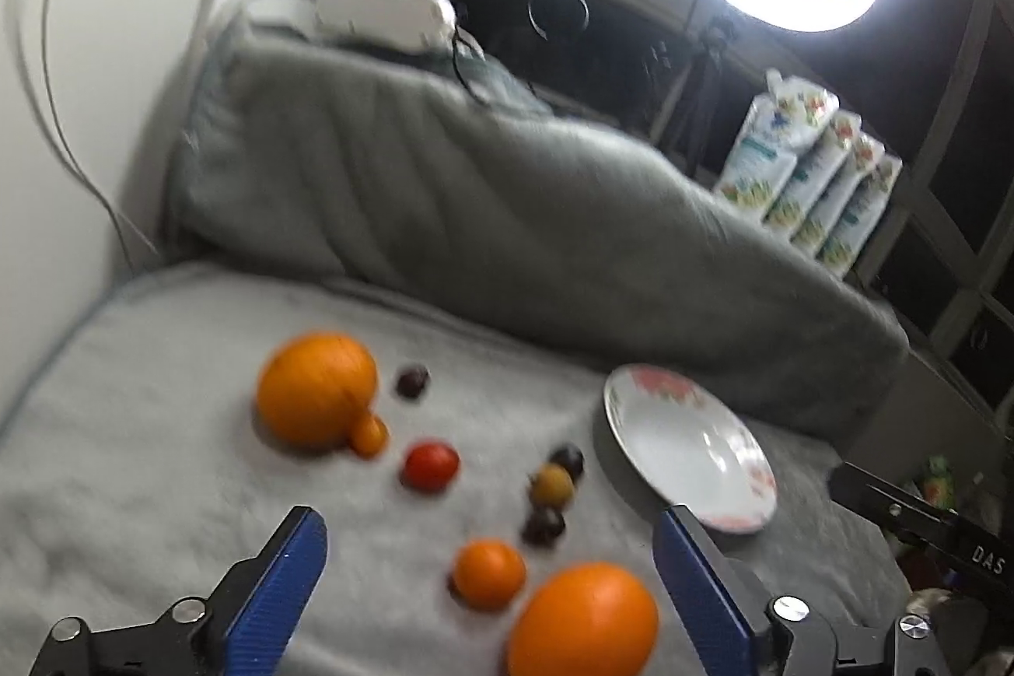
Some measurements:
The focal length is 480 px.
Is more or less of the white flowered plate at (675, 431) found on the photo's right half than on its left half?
More.

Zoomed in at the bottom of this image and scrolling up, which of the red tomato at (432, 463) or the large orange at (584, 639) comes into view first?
The large orange.

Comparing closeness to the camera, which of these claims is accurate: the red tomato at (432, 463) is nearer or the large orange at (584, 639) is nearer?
The large orange is nearer.

